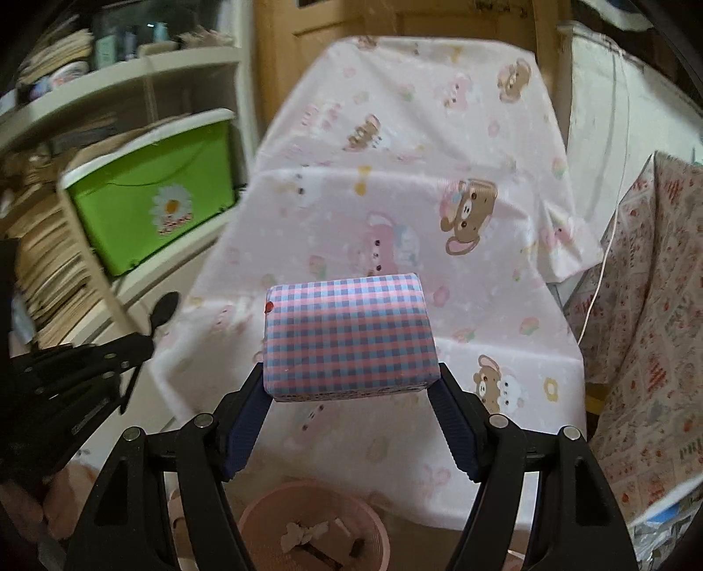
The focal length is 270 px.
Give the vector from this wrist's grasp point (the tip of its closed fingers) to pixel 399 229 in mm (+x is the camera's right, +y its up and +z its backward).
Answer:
(47, 103, -133)

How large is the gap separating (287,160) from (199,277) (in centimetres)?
21.3

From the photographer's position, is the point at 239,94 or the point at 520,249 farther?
the point at 239,94

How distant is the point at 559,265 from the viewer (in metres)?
0.280

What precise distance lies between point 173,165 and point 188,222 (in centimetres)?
15.2

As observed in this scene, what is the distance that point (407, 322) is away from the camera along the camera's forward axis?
10.9 cm

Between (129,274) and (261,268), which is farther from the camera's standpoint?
(129,274)

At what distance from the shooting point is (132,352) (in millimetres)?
145

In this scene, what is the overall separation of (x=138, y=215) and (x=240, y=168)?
1.077ft

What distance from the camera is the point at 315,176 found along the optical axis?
0.258m

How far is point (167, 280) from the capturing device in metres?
0.501

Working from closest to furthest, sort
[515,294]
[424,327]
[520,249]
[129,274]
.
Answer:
[424,327], [520,249], [515,294], [129,274]

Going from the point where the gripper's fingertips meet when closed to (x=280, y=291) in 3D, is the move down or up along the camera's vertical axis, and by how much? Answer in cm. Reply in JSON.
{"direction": "up", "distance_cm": 3.9}

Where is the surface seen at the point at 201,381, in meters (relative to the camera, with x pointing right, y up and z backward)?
(-0.187, -0.106, -0.286)

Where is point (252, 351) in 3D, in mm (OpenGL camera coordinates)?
(-127, -71, -324)

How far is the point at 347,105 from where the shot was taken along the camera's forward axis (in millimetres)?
372

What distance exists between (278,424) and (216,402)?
0.267ft

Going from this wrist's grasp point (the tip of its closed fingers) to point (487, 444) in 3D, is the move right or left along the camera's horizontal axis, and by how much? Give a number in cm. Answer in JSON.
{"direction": "right", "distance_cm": 4.1}

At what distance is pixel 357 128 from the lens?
376 mm

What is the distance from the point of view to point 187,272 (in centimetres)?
54.5

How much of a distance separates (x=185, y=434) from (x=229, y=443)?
1.5 cm

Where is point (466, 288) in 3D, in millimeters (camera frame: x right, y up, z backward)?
(124, 8, -274)

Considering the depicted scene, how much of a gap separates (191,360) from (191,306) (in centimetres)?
11.8

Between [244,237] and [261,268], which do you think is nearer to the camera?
[244,237]

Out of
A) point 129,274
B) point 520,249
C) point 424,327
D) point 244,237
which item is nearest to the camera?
point 424,327

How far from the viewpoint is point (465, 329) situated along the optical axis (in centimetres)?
30.5

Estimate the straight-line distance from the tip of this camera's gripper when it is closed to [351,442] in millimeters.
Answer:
148
